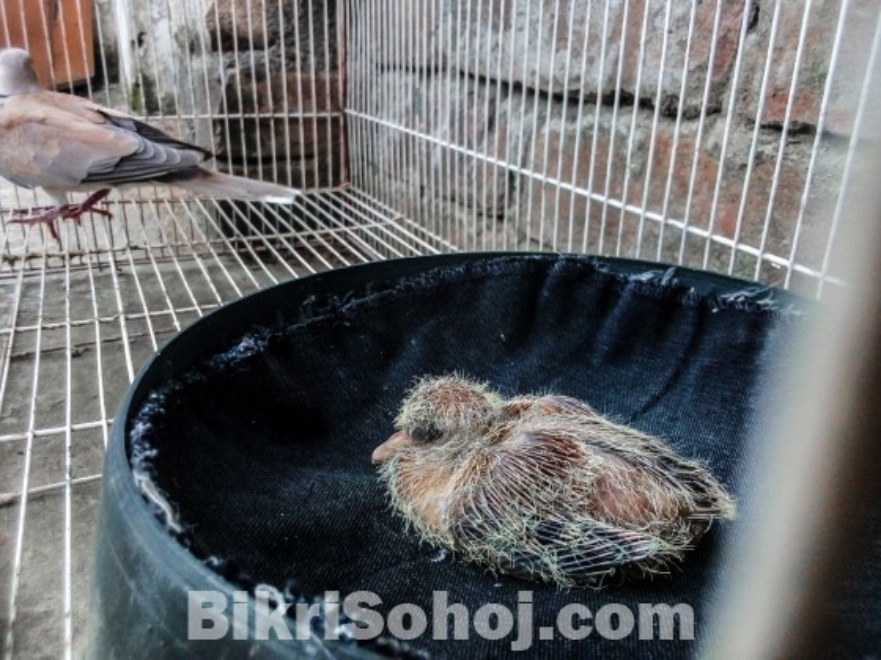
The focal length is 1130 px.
A grasp on the baby bird requires a jaw opening of about 1.8 in.
From one end to the other, the round nest pot is roughly 7.9 in.
The distance separating the baby bird seen at x=543, y=486 and the round nest pot seen at x=321, y=410 is roughly 3.1 in.
For the baby bird versus the round nest pot, closer to the camera is the baby bird.
The estimated length of the baby bird is 3.6 in.
